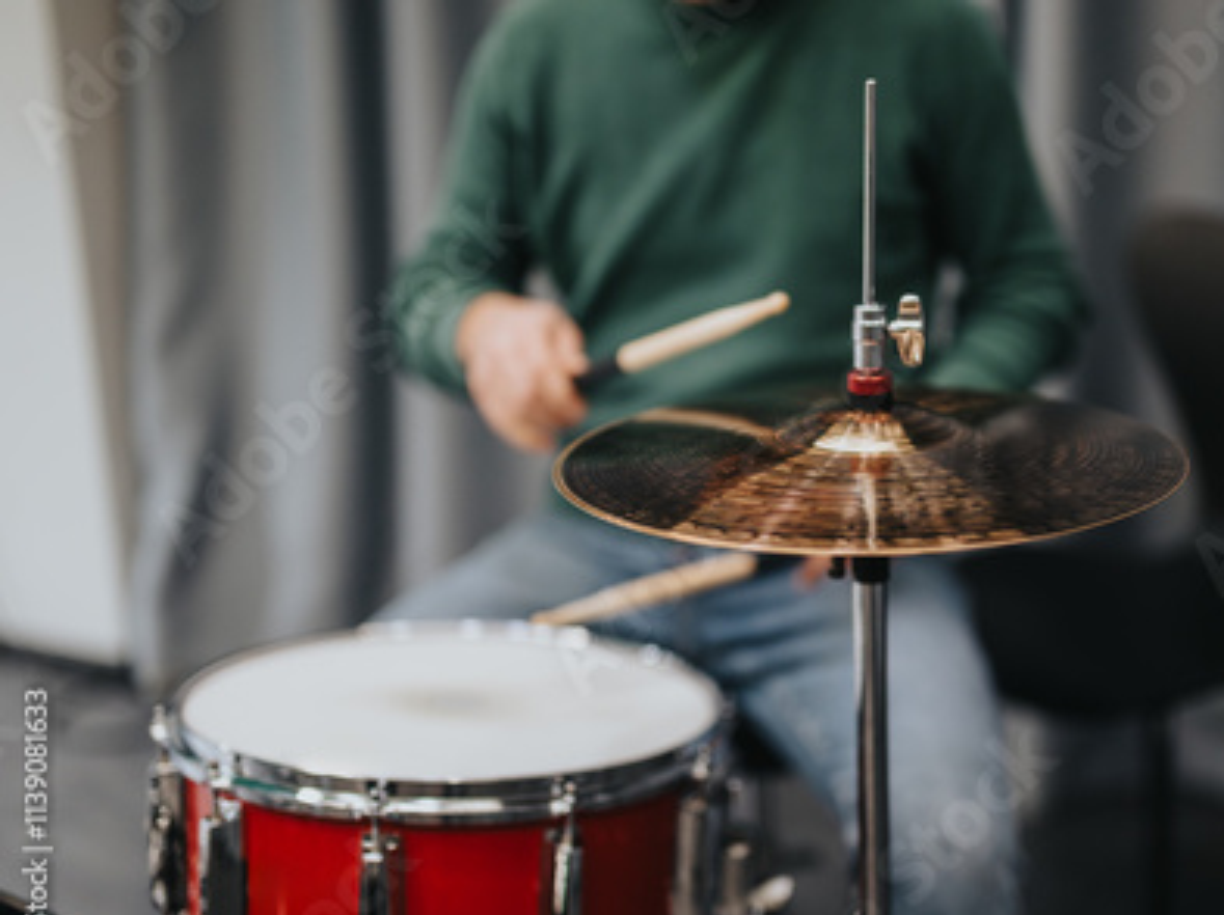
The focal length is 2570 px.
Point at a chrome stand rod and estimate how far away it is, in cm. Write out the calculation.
Pixel: (870, 200)
Edges: (867, 303), (870, 82)
Span in the image = √((870 − 867)² + (303 − 82)²) = 221 px
Actual span ≈ 14.0 cm
Depth = focal length × actual span ÷ span in the image = 2570 × 14.0 ÷ 221 = 162.8 cm
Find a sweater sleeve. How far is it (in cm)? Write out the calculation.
Pixel: (465, 225)
Edges: (431, 381), (509, 35)
Span in the image = √((509 − 431)² + (381 − 35)²) = 355 px
Actual span ≈ 30.3 cm
Depth = focal length × actual span ÷ span in the image = 2570 × 30.3 ÷ 355 = 219.4 cm
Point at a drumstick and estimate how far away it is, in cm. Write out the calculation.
Pixel: (655, 589)
Edges: (534, 624), (758, 558)
Span in the image = √((758 − 534)² + (624 − 558)²) = 234 px
Actual span ≈ 17.4 cm
Depth = focal length × actual span ÷ span in the image = 2570 × 17.4 ÷ 234 = 191.1 cm
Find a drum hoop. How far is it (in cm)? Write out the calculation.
Pixel: (443, 792)
Edges: (169, 754), (724, 748)
Span in the image = √((724 − 169)² + (754 − 748)²) = 555 px
Actual span ≈ 36.7 cm
Depth = focal length × actual span ÷ span in the image = 2570 × 36.7 ÷ 555 = 169.9 cm
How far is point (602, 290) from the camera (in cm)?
218.7
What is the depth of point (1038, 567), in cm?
245.8
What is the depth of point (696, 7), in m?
2.14
